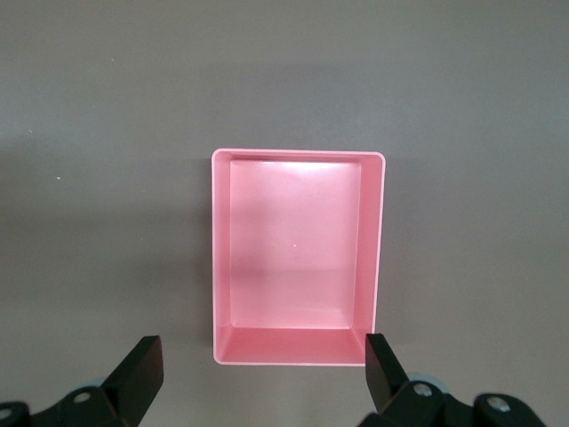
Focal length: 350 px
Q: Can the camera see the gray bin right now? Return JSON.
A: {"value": false}
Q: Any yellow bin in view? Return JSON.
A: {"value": false}
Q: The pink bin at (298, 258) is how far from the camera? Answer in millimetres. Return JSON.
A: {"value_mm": 597}
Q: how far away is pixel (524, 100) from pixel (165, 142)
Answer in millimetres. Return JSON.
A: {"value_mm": 597}
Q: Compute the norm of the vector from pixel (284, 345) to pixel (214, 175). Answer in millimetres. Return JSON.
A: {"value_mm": 299}
